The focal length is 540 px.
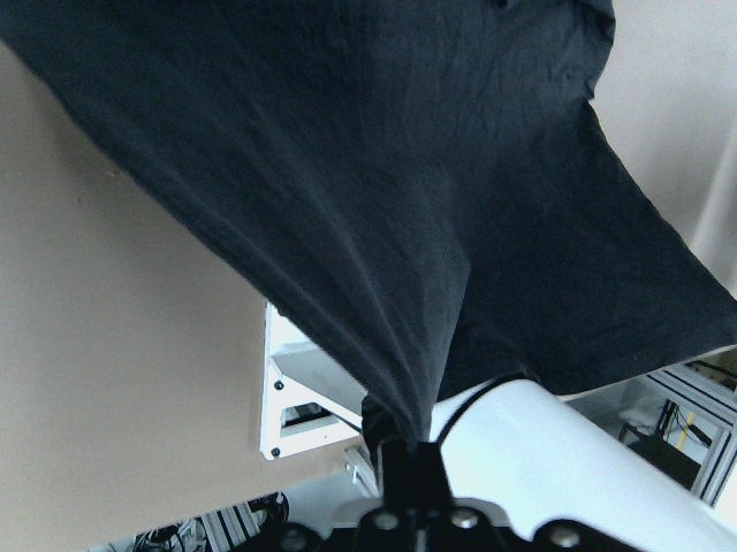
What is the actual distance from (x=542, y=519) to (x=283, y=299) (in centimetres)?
12.2

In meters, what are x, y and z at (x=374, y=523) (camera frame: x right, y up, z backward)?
(0.001, -0.048, -0.106)

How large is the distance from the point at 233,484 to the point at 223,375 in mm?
112

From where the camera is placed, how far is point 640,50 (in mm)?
566

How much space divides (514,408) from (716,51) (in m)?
0.621

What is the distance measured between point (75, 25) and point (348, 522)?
22.2cm

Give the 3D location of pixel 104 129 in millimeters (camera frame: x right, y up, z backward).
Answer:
(-107, 60, -215)

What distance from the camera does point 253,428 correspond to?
0.458 metres

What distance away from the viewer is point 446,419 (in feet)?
0.764

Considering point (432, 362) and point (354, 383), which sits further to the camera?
point (354, 383)

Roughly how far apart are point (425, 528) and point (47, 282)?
301 millimetres

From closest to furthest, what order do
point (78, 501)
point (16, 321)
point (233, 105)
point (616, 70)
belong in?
1. point (233, 105)
2. point (16, 321)
3. point (78, 501)
4. point (616, 70)

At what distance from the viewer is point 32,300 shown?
1.068 ft

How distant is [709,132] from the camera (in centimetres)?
66.4

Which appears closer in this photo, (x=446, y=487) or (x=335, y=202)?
(x=446, y=487)

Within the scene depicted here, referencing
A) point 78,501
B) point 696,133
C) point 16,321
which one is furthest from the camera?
point 696,133

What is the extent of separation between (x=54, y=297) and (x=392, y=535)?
30.6cm

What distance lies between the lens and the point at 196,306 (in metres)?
0.390

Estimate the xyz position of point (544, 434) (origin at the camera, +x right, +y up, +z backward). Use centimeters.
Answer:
(7.0, -6.3, -21.6)

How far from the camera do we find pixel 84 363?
361 millimetres

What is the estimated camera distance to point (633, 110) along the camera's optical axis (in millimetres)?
589

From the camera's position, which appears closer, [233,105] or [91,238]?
[233,105]

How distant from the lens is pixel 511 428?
0.219 meters
